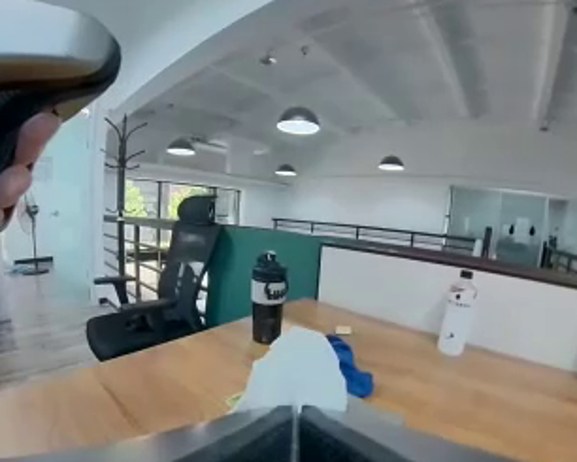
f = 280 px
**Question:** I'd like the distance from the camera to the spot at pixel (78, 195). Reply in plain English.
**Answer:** As far as I can tell, the spot at pixel (78, 195) is 274.1cm from the camera.

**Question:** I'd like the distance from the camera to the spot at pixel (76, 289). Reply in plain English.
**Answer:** As far as I can tell, the spot at pixel (76, 289) is 283.0cm from the camera.

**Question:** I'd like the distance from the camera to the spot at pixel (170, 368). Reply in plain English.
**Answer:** As far as I can tell, the spot at pixel (170, 368) is 48.7cm from the camera.

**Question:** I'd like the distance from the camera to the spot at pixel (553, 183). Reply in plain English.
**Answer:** As far as I can tell, the spot at pixel (553, 183) is 389.8cm from the camera.

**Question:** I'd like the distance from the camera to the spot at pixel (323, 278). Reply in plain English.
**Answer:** As far as I can tell, the spot at pixel (323, 278) is 98.5cm from the camera.

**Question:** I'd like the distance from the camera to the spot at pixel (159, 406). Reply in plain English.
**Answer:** As far as I can tell, the spot at pixel (159, 406) is 37.3cm from the camera.

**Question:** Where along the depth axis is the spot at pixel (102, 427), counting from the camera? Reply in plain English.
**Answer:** From the viewpoint of this photo, the spot at pixel (102, 427) is 30.6cm away.

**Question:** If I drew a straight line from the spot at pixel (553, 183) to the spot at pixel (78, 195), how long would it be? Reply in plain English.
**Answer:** Going straight from the spot at pixel (553, 183) to the spot at pixel (78, 195) covers 697.7cm.

